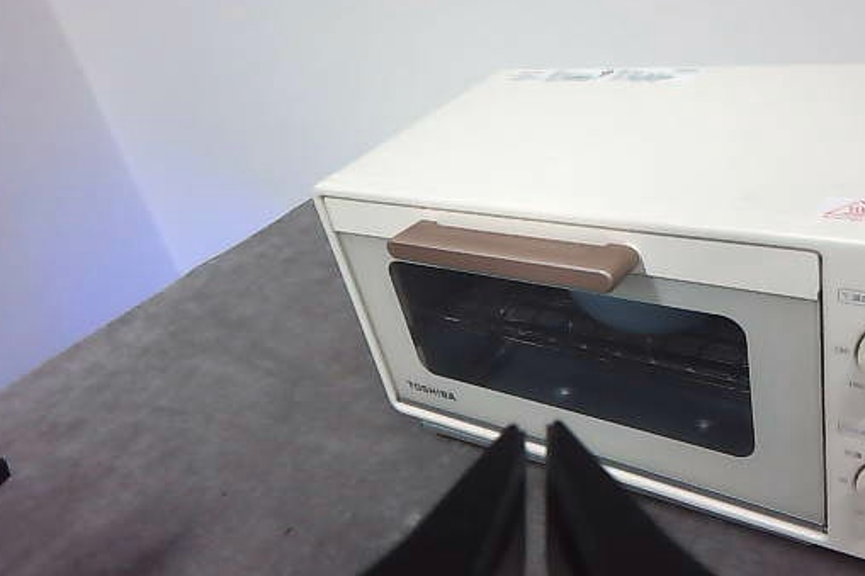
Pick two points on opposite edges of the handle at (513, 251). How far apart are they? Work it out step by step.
Actual size ≈ 2.1 cm
Edges: (510, 278), (515, 236)
Size in pixels = √((515 - 510)² + (278 - 236)²) = 42 px
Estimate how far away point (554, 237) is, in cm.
36.7
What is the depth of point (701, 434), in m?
0.400
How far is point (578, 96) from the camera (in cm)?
50.3
